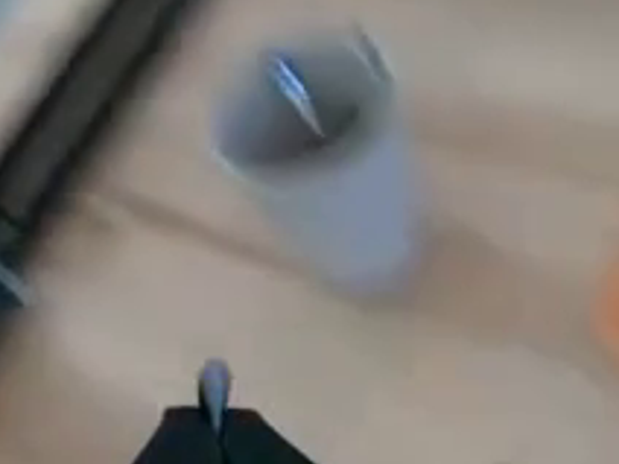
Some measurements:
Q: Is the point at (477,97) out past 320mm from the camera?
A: Yes.
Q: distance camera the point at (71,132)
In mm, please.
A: 635mm.
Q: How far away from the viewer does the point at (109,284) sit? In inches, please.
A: 22.4in.
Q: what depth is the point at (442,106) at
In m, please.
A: 0.563m.
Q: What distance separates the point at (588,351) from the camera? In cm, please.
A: 45.7cm.
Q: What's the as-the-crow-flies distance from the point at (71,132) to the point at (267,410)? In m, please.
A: 0.258m.
